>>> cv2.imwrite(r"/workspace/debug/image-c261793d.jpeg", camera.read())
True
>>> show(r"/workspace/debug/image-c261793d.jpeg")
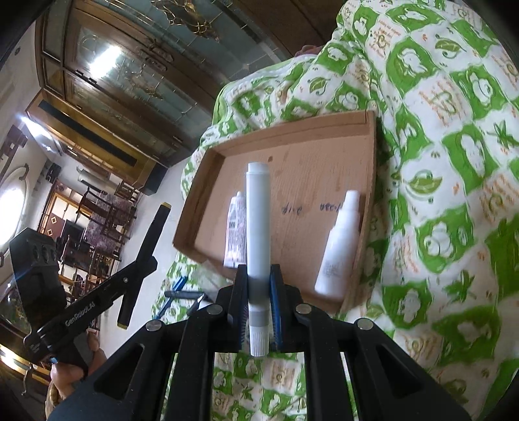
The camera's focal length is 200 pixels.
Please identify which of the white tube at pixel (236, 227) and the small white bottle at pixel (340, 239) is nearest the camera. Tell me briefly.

The small white bottle is nearer.

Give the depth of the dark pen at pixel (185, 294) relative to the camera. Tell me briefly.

Maybe 29.3 cm.

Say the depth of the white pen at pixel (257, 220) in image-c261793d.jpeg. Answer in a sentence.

The white pen at pixel (257, 220) in image-c261793d.jpeg sits about 10.5 cm away.

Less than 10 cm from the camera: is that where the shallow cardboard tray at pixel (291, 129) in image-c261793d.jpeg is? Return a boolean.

false

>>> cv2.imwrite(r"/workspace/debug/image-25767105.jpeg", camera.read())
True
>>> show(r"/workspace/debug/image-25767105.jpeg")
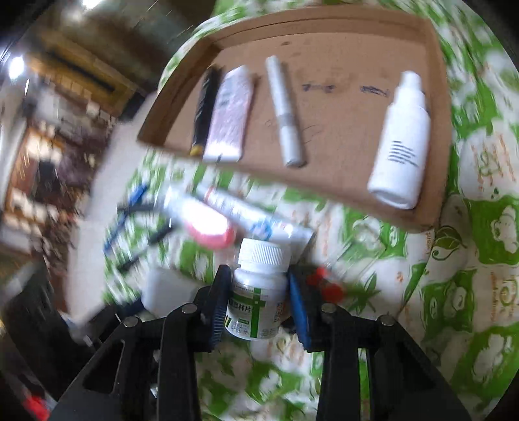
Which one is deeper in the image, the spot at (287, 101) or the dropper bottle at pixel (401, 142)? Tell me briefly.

The spot at (287, 101) is further away.

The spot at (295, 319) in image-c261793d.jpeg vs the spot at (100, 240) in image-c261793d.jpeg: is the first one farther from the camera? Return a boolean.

false

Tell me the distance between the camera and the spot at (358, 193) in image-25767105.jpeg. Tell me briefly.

Depth: 11.7 cm.

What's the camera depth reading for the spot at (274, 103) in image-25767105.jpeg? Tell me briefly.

Around 15.0 cm.

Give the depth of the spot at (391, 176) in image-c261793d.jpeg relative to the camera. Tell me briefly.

That's 17.0 cm.

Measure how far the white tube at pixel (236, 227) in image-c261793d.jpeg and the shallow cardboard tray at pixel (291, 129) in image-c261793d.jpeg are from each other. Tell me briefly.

My estimate is 15.5 cm.

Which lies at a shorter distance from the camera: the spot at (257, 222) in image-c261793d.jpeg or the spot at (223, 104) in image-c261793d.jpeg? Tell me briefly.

Looks like the spot at (257, 222) in image-c261793d.jpeg.

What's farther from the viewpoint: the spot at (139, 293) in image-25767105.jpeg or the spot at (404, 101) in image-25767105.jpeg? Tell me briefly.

The spot at (139, 293) in image-25767105.jpeg lies farther out.

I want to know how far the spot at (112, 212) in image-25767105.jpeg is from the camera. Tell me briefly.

I'd estimate 156.2 cm.

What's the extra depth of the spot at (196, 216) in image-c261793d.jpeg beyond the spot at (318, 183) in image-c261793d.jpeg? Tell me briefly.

by 13.7 cm

